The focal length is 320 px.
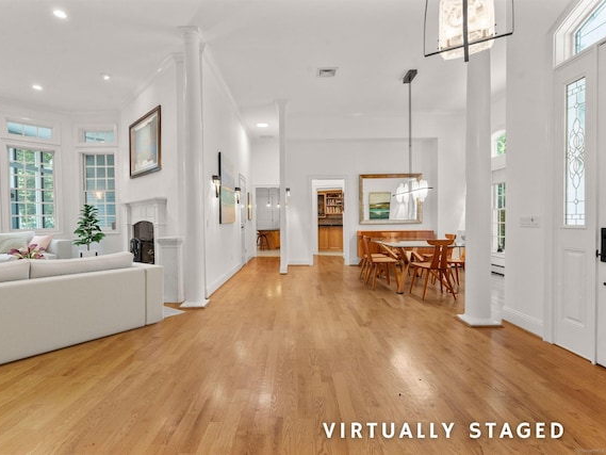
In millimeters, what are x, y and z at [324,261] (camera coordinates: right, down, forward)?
(592, 963, 9114)

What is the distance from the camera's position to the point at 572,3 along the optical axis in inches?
112

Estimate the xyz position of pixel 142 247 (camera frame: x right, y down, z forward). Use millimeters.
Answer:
(-2843, 355, 5549)

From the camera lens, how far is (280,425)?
181cm

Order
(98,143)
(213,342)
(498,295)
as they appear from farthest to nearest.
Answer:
(98,143)
(498,295)
(213,342)

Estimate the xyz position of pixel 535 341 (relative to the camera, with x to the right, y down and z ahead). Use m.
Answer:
(2.22, 1.09, 3.16)

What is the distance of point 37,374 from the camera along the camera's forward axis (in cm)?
237

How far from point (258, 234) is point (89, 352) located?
33.5 ft

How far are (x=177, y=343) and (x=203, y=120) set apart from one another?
3.38m

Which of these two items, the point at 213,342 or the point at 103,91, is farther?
the point at 103,91

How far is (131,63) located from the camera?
16.2ft

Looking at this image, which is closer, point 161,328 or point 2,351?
point 2,351

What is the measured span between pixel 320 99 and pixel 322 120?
4.42ft

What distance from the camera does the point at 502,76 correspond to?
242 inches

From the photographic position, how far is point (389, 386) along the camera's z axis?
2.26 meters

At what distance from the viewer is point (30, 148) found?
6.81m

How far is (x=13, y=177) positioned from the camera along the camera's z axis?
21.9ft

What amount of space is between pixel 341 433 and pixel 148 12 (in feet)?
15.4

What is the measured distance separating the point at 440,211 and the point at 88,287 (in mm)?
7866

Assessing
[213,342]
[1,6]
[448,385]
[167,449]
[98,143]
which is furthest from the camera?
[98,143]

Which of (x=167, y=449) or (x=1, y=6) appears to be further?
(x=1, y=6)

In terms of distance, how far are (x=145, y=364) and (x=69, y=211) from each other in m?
6.41

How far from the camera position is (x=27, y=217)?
268 inches
